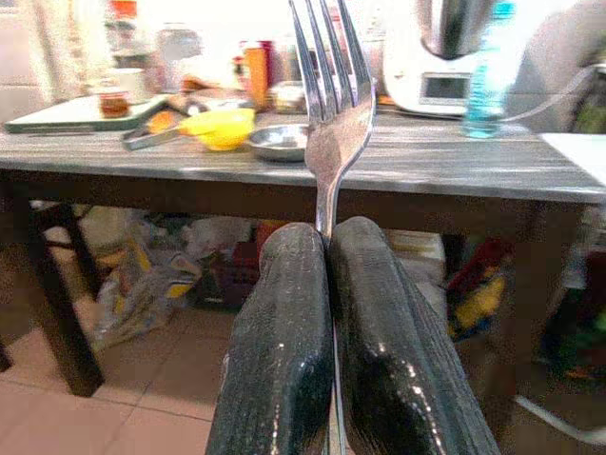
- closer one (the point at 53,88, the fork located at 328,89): fork located at 328,89
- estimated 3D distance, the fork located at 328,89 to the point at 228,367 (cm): 9.5
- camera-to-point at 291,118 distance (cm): 89.6
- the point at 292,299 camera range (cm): 6.6
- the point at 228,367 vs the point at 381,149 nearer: point at 228,367
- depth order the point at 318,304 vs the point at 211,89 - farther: point at 211,89
